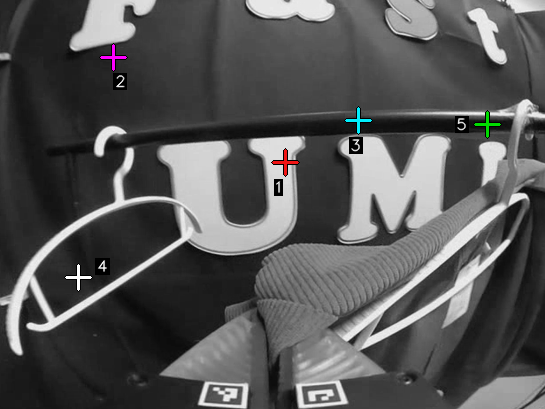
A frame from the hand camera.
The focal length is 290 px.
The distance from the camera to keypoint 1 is 607 millimeters.
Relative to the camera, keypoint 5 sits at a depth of 151 millimeters.
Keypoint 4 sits 606 millimeters from the camera.
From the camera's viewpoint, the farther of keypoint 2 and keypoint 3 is keypoint 2.
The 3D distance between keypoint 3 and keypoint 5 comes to 98 millimeters.
